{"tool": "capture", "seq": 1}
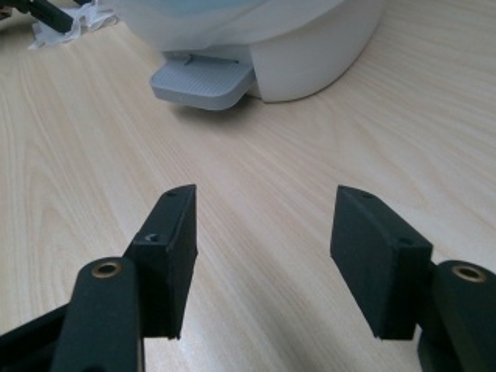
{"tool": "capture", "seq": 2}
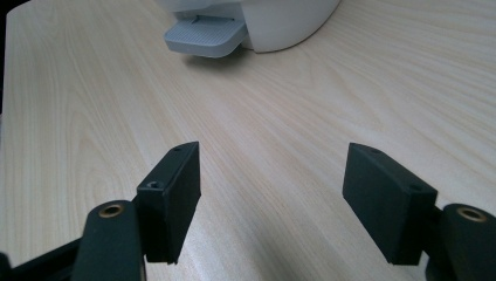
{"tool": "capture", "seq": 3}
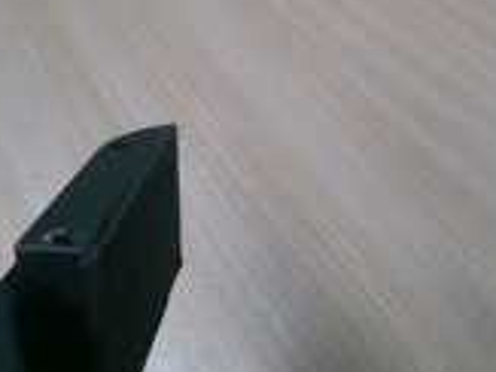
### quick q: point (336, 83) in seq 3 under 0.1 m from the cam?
No.

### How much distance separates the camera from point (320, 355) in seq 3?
Around 0.127 m.

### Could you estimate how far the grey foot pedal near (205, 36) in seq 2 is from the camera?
Around 0.197 m.

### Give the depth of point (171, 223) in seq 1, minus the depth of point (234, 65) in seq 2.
-0.138 m.

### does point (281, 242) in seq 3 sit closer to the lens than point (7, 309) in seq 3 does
No.

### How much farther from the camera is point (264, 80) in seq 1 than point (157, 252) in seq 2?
0.142 m.

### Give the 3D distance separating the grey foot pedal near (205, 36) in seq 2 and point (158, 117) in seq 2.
Around 0.073 m.

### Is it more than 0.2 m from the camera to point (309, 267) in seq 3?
No.

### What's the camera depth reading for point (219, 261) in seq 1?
Around 0.166 m.

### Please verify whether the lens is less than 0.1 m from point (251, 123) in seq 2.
No.

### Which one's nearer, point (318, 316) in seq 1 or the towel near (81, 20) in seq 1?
Point (318, 316) in seq 1.

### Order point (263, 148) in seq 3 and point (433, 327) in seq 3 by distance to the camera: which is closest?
Point (433, 327) in seq 3.

